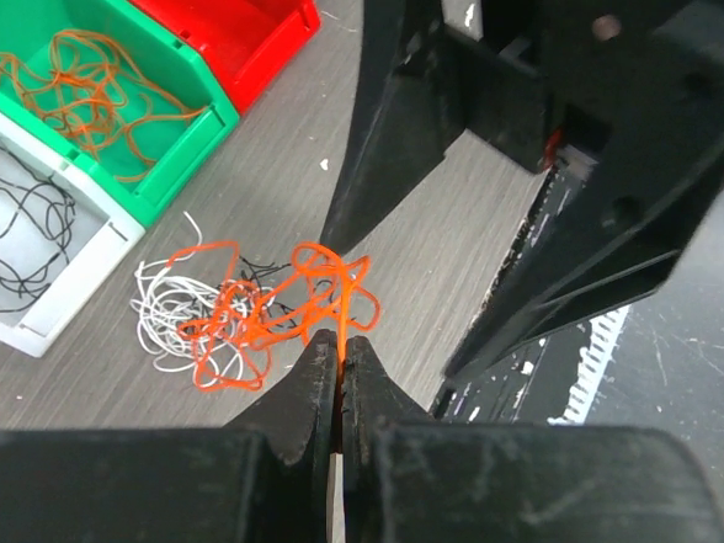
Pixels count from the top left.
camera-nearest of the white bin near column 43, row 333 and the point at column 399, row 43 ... point at column 399, row 43
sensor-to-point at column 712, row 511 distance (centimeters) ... 3.3
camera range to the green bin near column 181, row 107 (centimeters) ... 44.7
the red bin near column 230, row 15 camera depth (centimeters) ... 48.4
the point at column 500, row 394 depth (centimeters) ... 48.5
